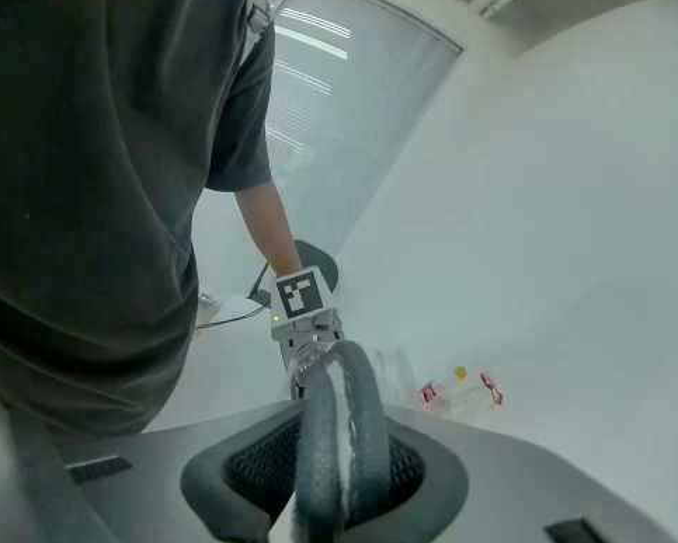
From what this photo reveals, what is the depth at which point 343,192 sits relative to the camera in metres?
1.322

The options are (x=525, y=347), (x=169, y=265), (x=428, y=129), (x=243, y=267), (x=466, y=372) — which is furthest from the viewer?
(x=243, y=267)

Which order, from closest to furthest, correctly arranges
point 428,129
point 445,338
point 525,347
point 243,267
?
point 525,347 → point 445,338 → point 428,129 → point 243,267

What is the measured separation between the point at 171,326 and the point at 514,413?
1.794 ft

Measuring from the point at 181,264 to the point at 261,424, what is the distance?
190 millimetres

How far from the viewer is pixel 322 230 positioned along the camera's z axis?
139.9 centimetres

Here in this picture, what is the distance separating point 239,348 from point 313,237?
1.045 meters

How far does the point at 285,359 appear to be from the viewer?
280mm

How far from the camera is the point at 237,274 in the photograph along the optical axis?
1.447 meters

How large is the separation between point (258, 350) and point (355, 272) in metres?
0.770

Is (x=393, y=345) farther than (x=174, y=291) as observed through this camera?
Yes

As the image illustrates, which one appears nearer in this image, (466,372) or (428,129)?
(466,372)

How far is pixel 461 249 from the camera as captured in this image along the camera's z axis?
603 mm

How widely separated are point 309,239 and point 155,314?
4.227 feet

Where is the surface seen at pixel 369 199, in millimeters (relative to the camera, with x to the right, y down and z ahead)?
(198, -462, 1342)

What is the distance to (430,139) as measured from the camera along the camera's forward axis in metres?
1.030

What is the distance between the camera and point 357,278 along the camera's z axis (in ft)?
3.696

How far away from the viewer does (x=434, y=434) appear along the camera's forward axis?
0.210 feet

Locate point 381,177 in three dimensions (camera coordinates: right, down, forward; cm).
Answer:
(26.5, -59.5, 129.2)

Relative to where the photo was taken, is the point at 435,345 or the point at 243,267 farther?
the point at 243,267

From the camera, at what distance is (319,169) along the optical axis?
4.143ft

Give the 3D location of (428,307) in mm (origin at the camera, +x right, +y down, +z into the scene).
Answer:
(279, 109, 623)
